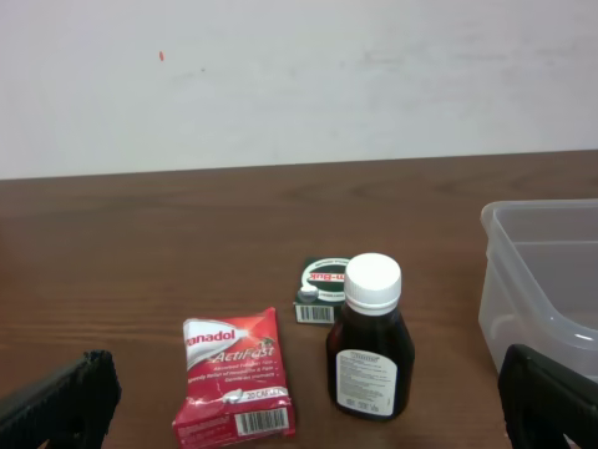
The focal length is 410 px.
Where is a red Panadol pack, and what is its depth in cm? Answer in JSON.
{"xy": [236, 410], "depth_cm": 23.6}
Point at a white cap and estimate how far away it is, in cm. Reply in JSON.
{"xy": [371, 270], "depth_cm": 21.4}
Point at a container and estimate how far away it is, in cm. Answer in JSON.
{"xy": [587, 298], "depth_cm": 32.3}
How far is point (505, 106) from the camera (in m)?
0.567
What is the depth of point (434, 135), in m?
0.591
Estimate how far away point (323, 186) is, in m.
0.551
